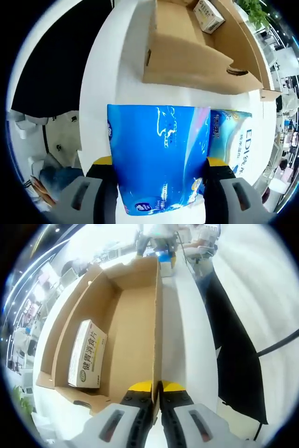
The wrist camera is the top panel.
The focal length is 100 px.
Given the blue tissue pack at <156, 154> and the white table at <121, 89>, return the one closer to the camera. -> For the blue tissue pack at <156, 154> versus the white table at <121, 89>, closer to the camera is the blue tissue pack.
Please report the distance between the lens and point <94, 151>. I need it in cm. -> Point <94, 151> is at a depth of 11.5 cm.
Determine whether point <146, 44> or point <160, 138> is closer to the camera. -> Between point <160, 138> and point <146, 44>, the nearer to the camera turns out to be point <160, 138>.
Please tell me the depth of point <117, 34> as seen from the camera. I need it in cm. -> Measured from the camera, point <117, 34> is 12.0 cm away.
